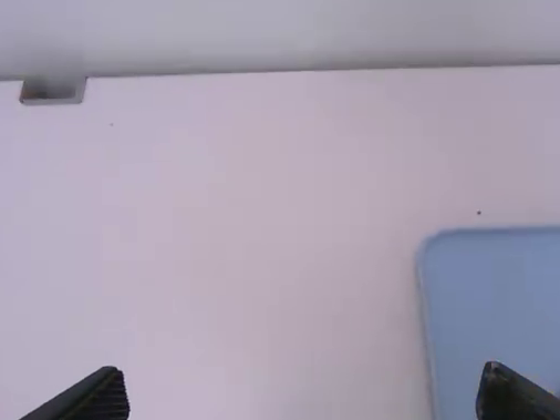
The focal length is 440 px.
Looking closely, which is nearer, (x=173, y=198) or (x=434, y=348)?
(x=434, y=348)

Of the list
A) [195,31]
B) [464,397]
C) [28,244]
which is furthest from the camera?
[195,31]

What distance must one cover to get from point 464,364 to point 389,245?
112 millimetres

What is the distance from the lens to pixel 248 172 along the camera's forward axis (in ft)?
1.343

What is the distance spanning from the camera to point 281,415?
1.064 feet

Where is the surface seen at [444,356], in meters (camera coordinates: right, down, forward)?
(0.130, 0.115, 0.332)

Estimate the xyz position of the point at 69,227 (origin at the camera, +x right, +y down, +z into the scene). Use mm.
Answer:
(-189, 16, 396)

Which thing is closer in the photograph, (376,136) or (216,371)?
(216,371)

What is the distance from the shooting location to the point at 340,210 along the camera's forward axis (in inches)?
15.33

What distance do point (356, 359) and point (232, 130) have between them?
24.1 centimetres

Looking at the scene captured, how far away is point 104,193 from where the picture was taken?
0.408 m

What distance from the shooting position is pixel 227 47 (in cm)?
45.2

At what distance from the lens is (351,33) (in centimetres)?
43.5

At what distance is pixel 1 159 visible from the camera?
42.8cm

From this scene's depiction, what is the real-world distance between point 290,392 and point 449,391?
0.123 m

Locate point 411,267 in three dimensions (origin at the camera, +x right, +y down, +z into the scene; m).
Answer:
(0.112, 0.049, 0.365)

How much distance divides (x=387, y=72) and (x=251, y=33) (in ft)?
0.471

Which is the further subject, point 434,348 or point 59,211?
point 59,211

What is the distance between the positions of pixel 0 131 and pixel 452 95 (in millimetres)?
452

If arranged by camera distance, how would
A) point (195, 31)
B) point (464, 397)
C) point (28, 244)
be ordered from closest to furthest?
1. point (464, 397)
2. point (28, 244)
3. point (195, 31)

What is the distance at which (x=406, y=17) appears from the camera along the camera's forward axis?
414 millimetres

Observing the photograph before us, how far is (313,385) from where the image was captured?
1.088 ft

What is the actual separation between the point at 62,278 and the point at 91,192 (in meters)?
0.083
